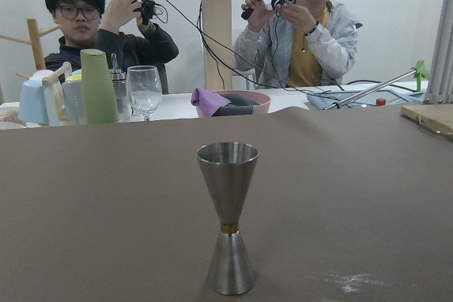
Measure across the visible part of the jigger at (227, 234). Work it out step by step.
Physical span ≈ 12.3 cm
Endpoints: (227, 142), (227, 294)
Span in pixels = 294 - 142 = 152 px
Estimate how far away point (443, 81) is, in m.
0.796
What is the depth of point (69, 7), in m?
1.306
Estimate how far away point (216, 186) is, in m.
0.266
